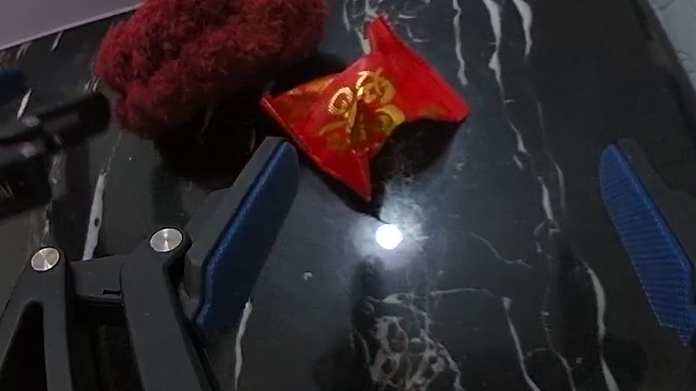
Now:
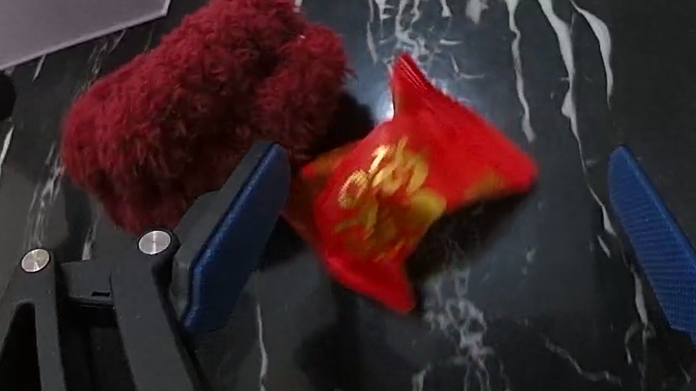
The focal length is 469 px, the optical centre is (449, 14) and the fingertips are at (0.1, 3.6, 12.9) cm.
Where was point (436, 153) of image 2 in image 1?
[400, 81]
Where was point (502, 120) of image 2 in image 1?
[442, 70]
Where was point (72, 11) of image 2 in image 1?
out of view
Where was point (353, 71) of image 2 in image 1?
[330, 36]
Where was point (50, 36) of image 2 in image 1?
[66, 16]
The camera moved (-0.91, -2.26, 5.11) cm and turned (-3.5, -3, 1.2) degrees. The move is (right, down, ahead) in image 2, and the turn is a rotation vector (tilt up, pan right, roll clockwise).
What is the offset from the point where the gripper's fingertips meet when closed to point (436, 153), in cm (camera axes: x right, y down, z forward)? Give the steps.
Match in image 1: (400, 81)
Lens distortion: small
Corrected for the turn = (400, 81) rotated by (3.5, 3, -1.2) degrees = (426, 53)
Disparity in y = 53 - 153 = -100 px
Pixels from centre = 53 - 14 = 39 px
Depth = (focal length * move down - pixels from centre * move ahead) / disparity = (469 * (-2.26) - 39 * 5.11) / (-100) = (-1059.94 - 199.29) / (-100) = -1259.23 / (-100) = 12.6 cm
Right of the camera ~ -0.3 cm
Down from the camera ~ 3.9 cm
Offset = (right, down, depth) - fingertips = (-0.3, 3.9, 12.6) - (0.1, 3.6, 12.9) = (-0.4, 0.3, -0.3) cm
Would closing now pinch that exact spot? yes
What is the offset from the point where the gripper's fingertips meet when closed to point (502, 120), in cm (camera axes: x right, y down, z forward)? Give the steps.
Match in image 1: (442, 70)
Lens distortion: small
Corrected for the turn = (442, 70) rotated by (3.5, 3, -1.2) degrees = (467, 41)
Disparity in y = 41 - 120 = -79 px
Pixels from centre = 41 - 14 = 27 px
Depth = (focal length * move down - pixels from centre * move ahead) / disparity = (469 * (-2.26) - 27 * 5.11) / (-79) = (-1059.94 - 137.97) / (-79) = -1197.91 / (-79) = 15.2 cm
Right of the camera = (x - centre x) * depth / focal length = (502 - 449) * 15.2 / 469 = 1.7 cm
Down from the camera = (y - centre y) * depth / focal length = (120 - 14) * 15.2 / 469 = 3.4 cm
Offset = (right, down, depth) - fingertips = (1.7, 3.4, 15.2) - (0.1, 3.6, 12.9) = (1.6, -0.2, 2.3) cm
Would closing now pinch that exact spot? no
